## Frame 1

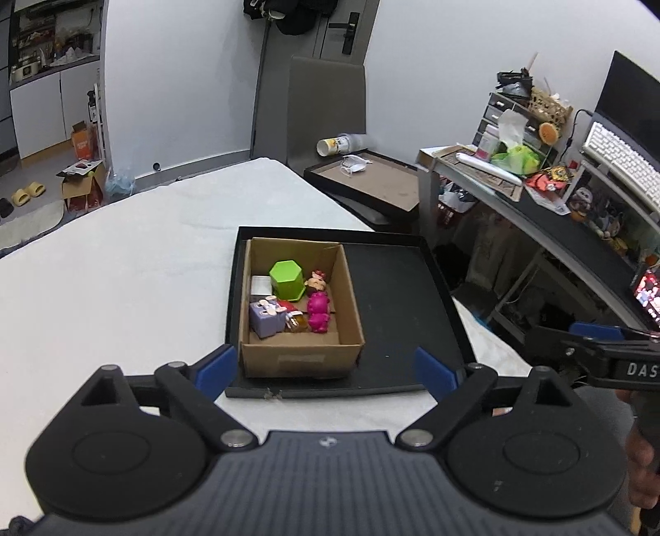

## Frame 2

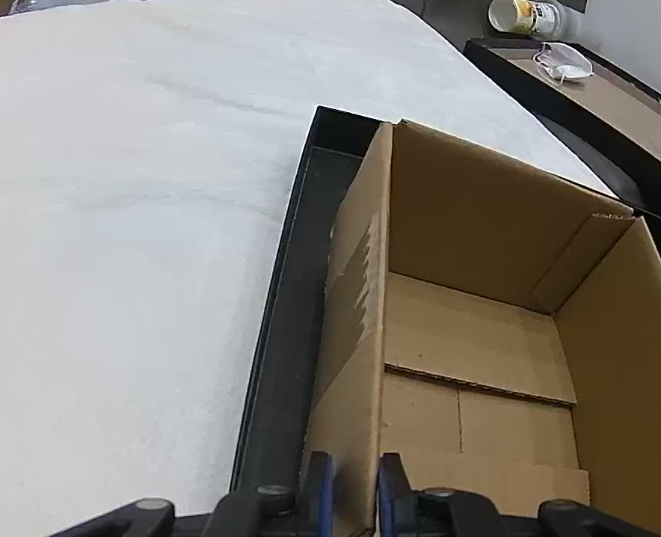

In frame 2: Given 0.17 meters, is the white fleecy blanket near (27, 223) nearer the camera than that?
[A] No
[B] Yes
A

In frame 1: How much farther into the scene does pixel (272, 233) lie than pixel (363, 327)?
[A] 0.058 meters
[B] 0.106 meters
B

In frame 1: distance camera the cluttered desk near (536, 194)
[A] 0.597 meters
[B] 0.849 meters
A

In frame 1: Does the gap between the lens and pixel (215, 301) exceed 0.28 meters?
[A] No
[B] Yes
B

